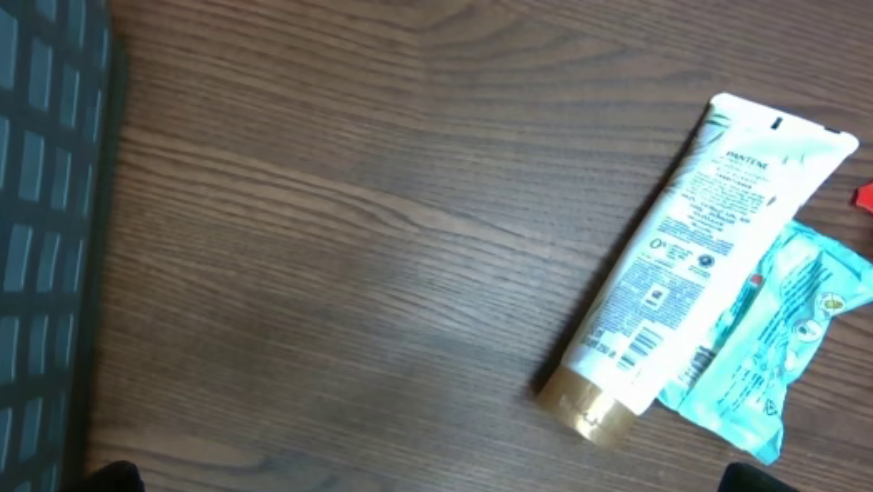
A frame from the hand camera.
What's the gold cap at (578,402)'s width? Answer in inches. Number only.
1.0
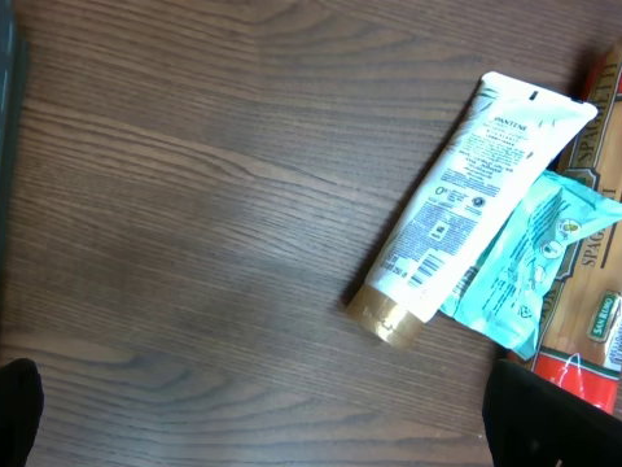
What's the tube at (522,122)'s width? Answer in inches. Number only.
2.3
